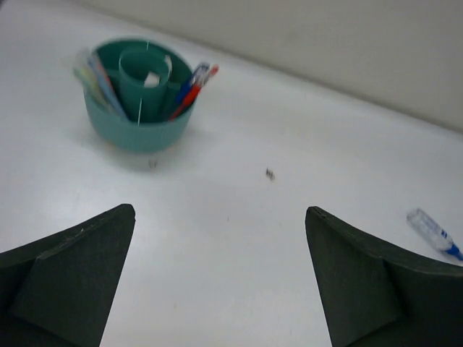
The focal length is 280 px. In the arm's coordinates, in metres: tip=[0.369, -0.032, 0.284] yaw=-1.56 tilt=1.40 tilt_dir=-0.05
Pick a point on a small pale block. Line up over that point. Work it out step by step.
Small pale block: at (150, 79)
Where the gripper would land: (157, 283)
Error right in the picture ≈ -0.052 m
Error up in the picture ≈ 0.259 m
Picture right, in the arm's axes = (cos(yaw), sin(yaw)) = (cos(-1.56), sin(-1.56)) = (0.011, -1.000)
Picture up, in the arm's axes = (-sin(yaw), cos(yaw)) = (1.000, 0.011)
Move = error right · picture right + error up · picture up = -0.052 · (0.011, -1.000) + 0.259 · (1.000, 0.011) = (0.258, 0.055) m
Target = tip + move = (0.369, -0.032) + (0.258, 0.055) = (0.627, 0.023) m
Length of the move = √(0.258² + 0.055²) = 0.264 m
Already lined up (within 0.02 m)? 0.264 ≥ 0.02, so no
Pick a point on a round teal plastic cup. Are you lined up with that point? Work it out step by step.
Round teal plastic cup: at (137, 133)
Where the gripper would land: (157, 283)
Error right in the picture ≈ -0.055 m
Error up in the picture ≈ 0.163 m
Picture right, in the arm's axes = (cos(yaw), sin(yaw)) = (cos(-1.56), sin(-1.56)) = (0.011, -1.000)
Picture up, in the arm's axes = (-sin(yaw), cos(yaw)) = (1.000, 0.011)
Move = error right · picture right + error up · picture up = -0.055 · (0.011, -1.000) + 0.163 · (1.000, 0.011) = (0.162, 0.057) m
Target = tip + move = (0.369, -0.032) + (0.162, 0.057) = (0.531, 0.025) m
Length of the move = √(0.162² + 0.057²) = 0.172 m
Lined up (within 0.02 m)? 0.172 ≥ 0.02, so no
